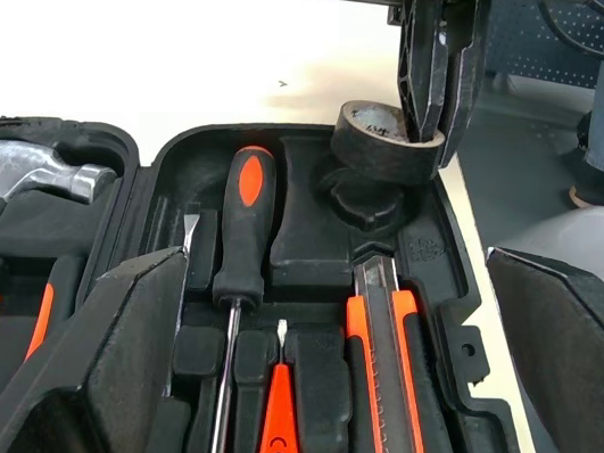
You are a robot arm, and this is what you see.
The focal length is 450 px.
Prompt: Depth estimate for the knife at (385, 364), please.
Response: 16.6 cm

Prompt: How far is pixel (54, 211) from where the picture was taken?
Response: 20.7 cm

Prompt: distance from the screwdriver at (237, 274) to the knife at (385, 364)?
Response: 6.9 cm

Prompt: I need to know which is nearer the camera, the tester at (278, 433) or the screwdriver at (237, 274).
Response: the tester

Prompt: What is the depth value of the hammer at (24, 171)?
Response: 22.3 cm

